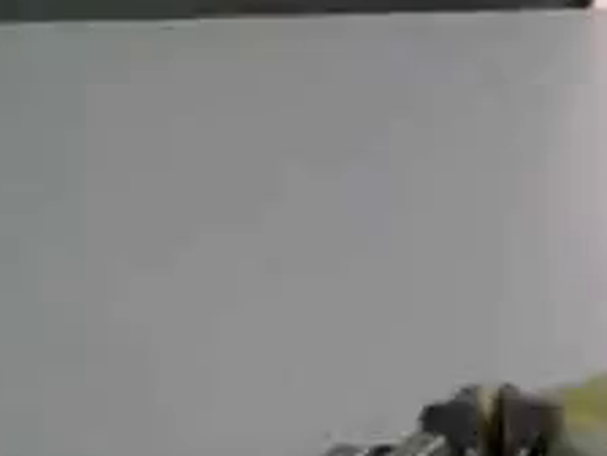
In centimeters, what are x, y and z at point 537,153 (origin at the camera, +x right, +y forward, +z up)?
(8.3, 30.7, 2.6)

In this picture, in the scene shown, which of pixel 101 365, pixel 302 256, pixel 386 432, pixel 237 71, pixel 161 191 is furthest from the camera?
pixel 237 71

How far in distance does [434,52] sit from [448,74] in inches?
0.88

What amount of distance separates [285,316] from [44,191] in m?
0.11

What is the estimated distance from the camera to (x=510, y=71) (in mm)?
363

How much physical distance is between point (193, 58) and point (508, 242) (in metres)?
0.18

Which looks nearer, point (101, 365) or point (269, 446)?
point (269, 446)

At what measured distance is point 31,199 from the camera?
301 millimetres

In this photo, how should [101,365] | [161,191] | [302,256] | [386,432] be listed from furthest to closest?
[161,191] > [302,256] > [101,365] > [386,432]

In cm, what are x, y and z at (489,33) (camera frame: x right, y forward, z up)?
(8.4, 39.5, 8.8)

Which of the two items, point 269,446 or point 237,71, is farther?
point 237,71

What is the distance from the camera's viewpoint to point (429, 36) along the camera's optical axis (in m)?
0.40

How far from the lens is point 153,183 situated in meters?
0.30

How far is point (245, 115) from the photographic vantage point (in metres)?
0.34

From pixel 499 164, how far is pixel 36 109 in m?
0.18

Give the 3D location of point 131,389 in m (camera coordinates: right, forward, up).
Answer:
(-0.040, 0.225, -0.039)

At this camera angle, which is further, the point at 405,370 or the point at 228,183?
the point at 228,183

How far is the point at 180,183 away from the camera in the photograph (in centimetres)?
30.3

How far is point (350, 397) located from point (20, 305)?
97 millimetres

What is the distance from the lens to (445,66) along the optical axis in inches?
14.47

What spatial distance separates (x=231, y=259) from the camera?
10.51 inches

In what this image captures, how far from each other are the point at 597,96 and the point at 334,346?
0.569 ft

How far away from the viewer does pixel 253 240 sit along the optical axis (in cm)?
27.4
